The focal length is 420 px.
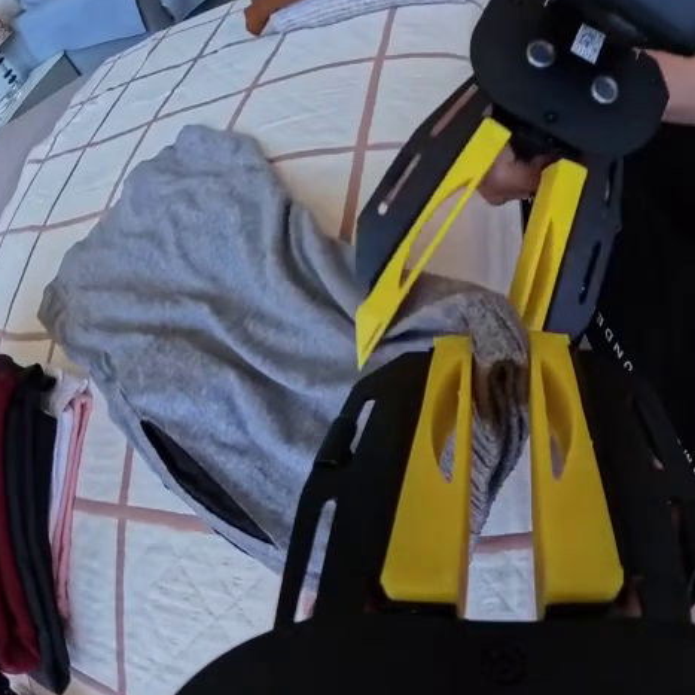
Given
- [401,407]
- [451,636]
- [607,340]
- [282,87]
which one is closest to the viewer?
[451,636]

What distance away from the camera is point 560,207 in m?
0.131

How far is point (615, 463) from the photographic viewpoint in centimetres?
6.9

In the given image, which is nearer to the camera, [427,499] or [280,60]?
[427,499]

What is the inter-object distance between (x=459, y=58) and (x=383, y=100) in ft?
0.425

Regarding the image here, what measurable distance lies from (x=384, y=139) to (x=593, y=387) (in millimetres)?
419

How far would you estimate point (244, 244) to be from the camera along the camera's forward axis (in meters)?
0.375

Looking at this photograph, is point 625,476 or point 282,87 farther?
point 282,87

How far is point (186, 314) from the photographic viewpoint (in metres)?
0.386

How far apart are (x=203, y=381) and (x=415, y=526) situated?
280 millimetres

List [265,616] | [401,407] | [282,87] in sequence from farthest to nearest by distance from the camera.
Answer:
[282,87], [265,616], [401,407]

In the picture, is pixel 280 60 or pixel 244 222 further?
pixel 280 60

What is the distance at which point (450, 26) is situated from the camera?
0.501 m

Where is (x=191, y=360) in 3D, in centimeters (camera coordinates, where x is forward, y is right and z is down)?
(33.8, -12.8, 1.1)

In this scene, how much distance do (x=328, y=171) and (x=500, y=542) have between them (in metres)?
0.392

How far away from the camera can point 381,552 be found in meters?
0.069

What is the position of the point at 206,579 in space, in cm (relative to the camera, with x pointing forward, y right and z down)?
(31.5, -12.8, 18.4)

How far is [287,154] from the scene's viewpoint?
18.60 inches

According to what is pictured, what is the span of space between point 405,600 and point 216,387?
0.916ft

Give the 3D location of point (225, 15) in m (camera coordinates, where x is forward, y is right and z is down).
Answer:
(0.781, -0.338, -0.727)

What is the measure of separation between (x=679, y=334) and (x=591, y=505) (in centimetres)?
35.5

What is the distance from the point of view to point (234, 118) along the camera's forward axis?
1.806 feet

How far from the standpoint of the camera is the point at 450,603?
2.37 inches
